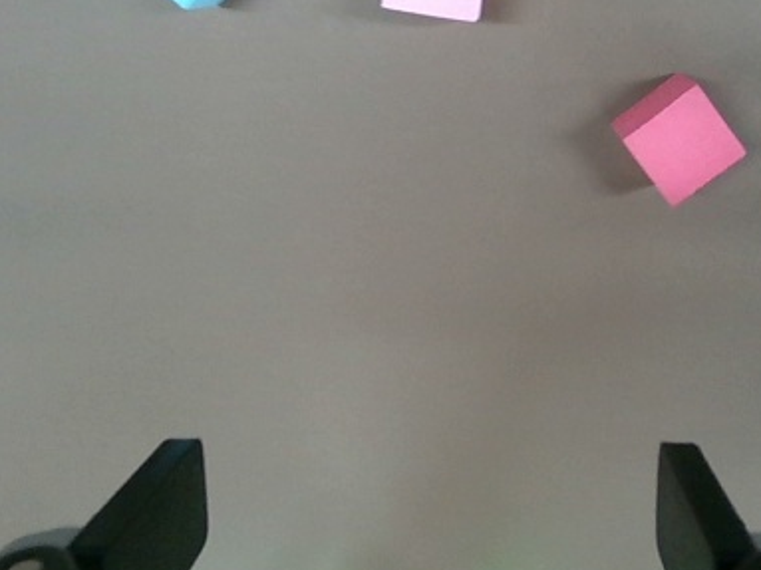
In reality, the pink block at pixel (674,132) is 2.4 inches wide.
